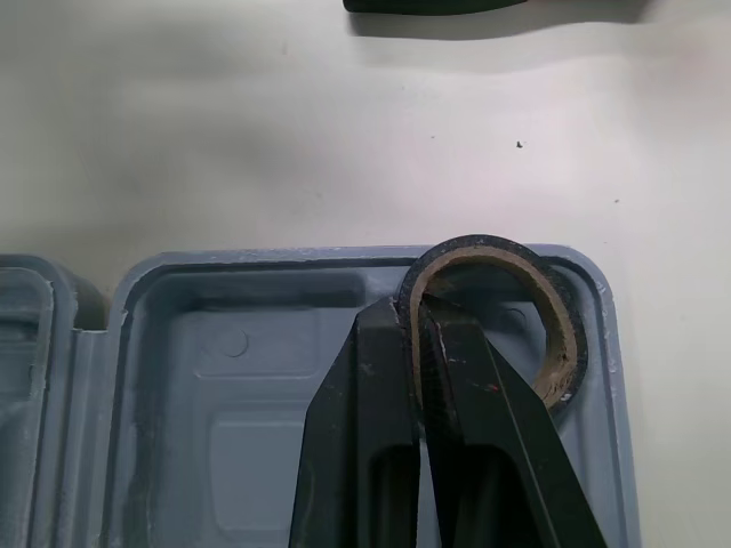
Which is the closer of the two, the tape roll at (560,331) or the spot at (423,193)? Answer: the tape roll at (560,331)
the depth at the spot at (597,154)? Answer: around 0.131 metres
The spot at (65,273) vs the spot at (207,96): is the first one farther from the camera? Answer yes or no. Answer: no
Distance between the tape roll at (560,331) and the spot at (178,22) please Answer: around 0.148 metres
how far the spot at (207,96) from the spot at (597,154) Answer: around 0.120 metres
Work out how far the spot at (439,144) is from the spot at (225,98). Answer: around 0.068 metres
